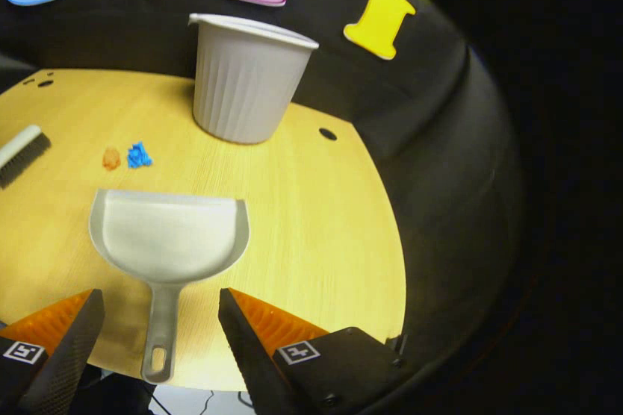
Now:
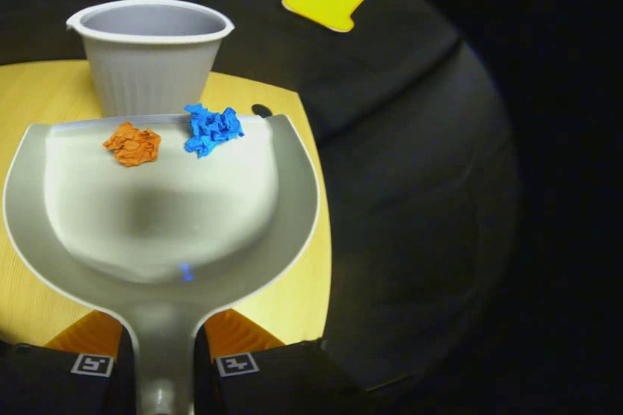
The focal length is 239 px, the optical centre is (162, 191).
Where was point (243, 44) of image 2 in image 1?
[313, 73]
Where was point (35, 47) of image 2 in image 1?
[122, 55]
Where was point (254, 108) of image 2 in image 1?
[323, 132]
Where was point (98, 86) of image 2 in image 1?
[208, 80]
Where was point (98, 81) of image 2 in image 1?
[210, 74]
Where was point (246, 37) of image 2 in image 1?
[316, 66]
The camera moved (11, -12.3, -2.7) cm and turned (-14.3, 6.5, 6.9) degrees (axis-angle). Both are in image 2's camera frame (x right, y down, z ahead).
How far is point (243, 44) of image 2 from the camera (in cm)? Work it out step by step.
In image 1: (313, 73)
Lens distortion: too large to triangulate
Depth ≈ 41.6 cm
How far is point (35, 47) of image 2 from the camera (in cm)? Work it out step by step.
In image 1: (122, 55)
Lens distortion: too large to triangulate
Depth ≈ 48.6 cm
